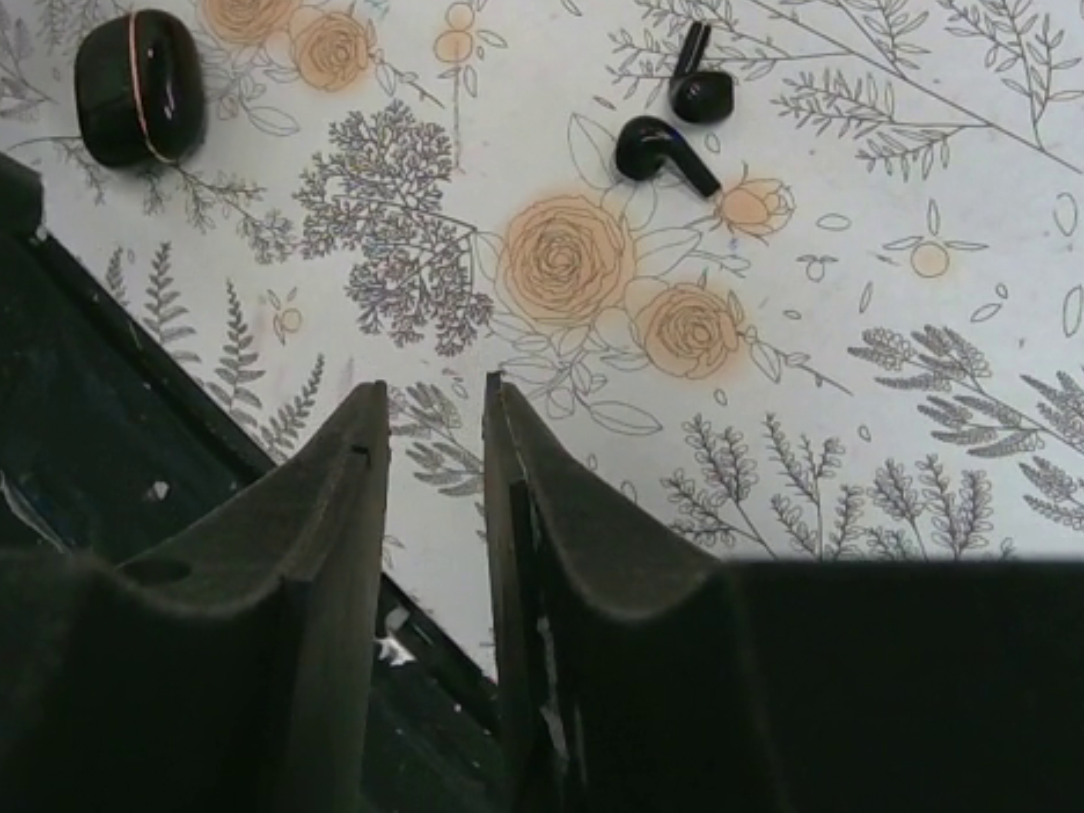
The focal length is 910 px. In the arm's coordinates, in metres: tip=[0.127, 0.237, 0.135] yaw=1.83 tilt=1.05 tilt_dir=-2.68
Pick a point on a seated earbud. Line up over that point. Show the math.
Seated earbud: pixel (652, 142)
Going straight down, the gripper lands at: (579, 409)
Error right in the image ≈ 0.025 m
Error up in the image ≈ 0.073 m
Image right, in the arm's axes = (cos(yaw), sin(yaw)) = (cos(1.83), sin(1.83)) = (-0.256, 0.967)
Image up, in the arm's axes = (-sin(yaw), cos(yaw)) = (-0.967, -0.256)
Move = error right × image right + error up × image up = 0.025 × (-0.256, 0.967) + 0.073 × (-0.967, -0.256) = (-0.077, 0.005) m
Goal = tip + move = (0.127, 0.237) + (-0.077, 0.005) = (0.050, 0.242) m
Distance to move = √((-0.077)² + 0.005²) = 0.077 m
Lined up to begin with (within 0.02 m)? 0.077 ≥ 0.02, so no
